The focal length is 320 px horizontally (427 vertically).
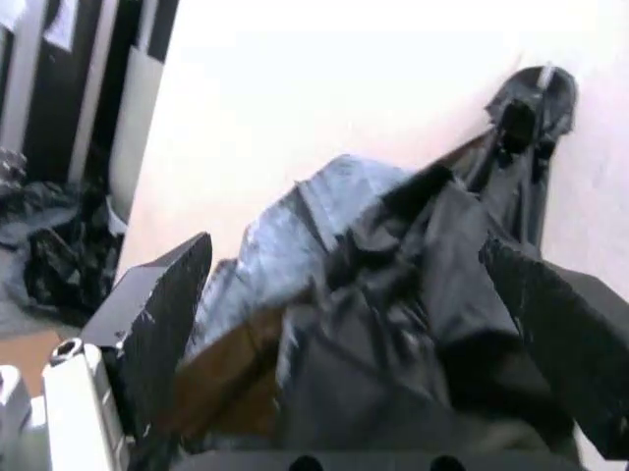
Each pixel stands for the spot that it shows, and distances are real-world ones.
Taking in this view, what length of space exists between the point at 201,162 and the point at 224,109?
0.258 feet

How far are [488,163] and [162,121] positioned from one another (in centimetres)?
56.1

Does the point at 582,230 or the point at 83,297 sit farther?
the point at 83,297

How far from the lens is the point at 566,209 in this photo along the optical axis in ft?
0.971

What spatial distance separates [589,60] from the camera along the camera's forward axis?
0.294 meters

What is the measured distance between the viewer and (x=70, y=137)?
2.910 feet

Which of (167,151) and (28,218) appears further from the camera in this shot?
(28,218)

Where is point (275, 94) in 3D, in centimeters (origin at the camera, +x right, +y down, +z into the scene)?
(-5.3, -16.1, 47.7)

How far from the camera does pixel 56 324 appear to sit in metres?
0.700

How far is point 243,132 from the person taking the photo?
0.503 m

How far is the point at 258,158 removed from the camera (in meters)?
0.485

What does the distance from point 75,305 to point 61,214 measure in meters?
0.243

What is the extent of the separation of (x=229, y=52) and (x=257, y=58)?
62mm

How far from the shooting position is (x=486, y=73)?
1.106 feet

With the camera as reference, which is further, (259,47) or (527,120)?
(259,47)

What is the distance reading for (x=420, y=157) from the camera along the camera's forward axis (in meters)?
0.367

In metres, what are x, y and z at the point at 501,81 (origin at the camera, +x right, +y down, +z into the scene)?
(0.199, -0.123, 0.330)

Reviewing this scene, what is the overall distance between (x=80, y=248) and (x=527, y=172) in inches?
37.08

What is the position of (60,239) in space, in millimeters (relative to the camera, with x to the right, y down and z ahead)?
(-622, 3, 782)

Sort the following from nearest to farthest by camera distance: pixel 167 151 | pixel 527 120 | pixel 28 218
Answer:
pixel 527 120 → pixel 167 151 → pixel 28 218

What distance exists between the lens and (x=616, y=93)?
28.3cm

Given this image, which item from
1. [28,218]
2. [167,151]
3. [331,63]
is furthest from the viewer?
[28,218]

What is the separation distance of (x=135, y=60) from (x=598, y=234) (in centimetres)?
109.3
